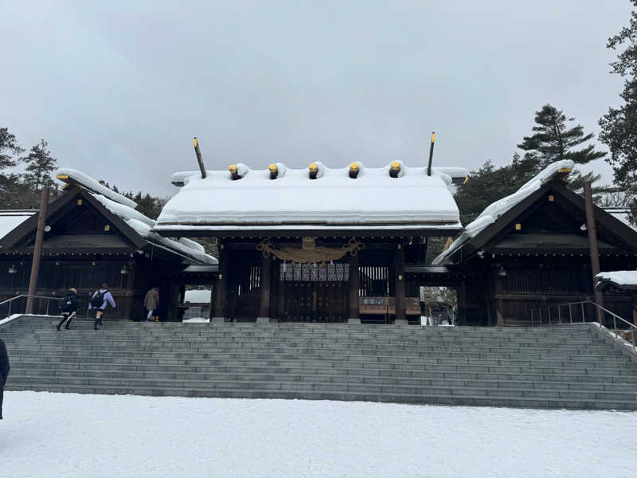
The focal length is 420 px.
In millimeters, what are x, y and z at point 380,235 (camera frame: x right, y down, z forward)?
(2246, -130, 15172)

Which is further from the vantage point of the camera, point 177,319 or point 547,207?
point 177,319

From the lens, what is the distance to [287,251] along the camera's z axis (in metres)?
16.2

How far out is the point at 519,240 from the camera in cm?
1598

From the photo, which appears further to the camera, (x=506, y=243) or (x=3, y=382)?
(x=506, y=243)

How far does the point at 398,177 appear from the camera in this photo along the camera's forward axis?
18.4m

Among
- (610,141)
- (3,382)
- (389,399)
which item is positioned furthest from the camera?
(610,141)

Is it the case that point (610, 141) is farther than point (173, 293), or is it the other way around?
point (173, 293)

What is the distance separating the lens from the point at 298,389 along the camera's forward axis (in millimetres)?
8945

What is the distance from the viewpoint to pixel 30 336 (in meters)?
12.2

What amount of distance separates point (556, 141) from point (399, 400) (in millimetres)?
32939

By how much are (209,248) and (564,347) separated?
3380 centimetres

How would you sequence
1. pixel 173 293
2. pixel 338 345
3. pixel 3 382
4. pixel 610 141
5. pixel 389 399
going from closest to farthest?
pixel 3 382, pixel 389 399, pixel 338 345, pixel 610 141, pixel 173 293

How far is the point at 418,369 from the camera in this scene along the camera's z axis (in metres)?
9.73

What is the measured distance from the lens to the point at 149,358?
1055cm

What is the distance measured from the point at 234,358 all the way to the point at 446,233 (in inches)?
337

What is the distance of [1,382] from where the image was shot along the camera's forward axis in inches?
227

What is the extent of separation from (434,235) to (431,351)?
5252 millimetres

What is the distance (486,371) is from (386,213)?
7161 mm

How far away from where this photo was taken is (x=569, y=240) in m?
15.8

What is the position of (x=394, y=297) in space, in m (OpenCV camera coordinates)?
(2.98, 2.29, 16.31)

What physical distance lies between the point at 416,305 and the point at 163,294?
11.8 m

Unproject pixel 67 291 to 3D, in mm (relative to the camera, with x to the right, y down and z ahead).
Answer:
(-10398, 2159, 17250)
